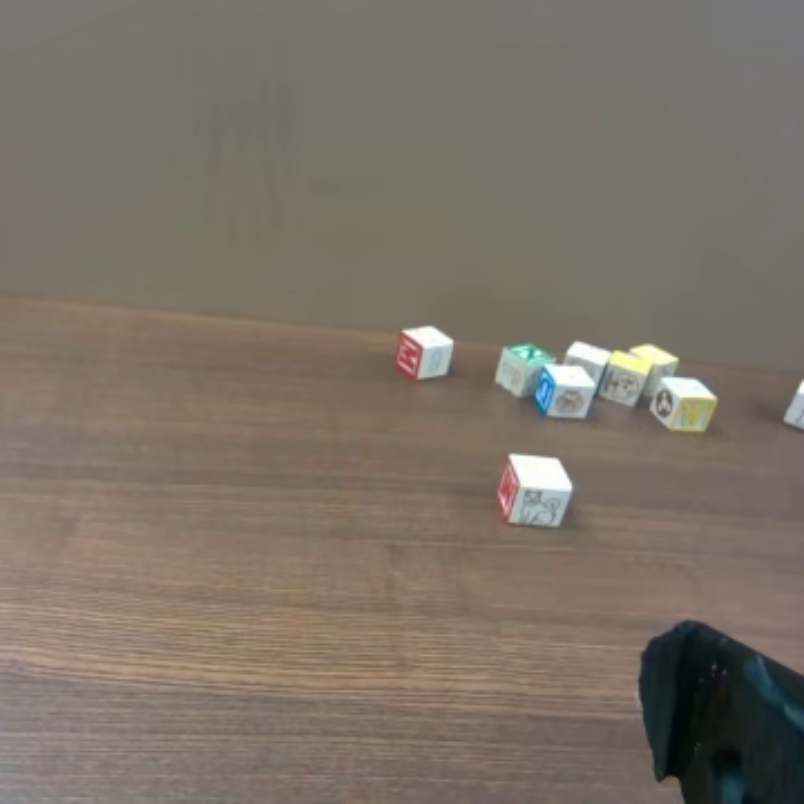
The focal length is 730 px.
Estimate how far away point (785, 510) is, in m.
0.478
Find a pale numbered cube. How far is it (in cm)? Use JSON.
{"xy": [425, 345], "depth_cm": 56.4}
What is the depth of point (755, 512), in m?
0.471
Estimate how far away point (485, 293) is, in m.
0.633
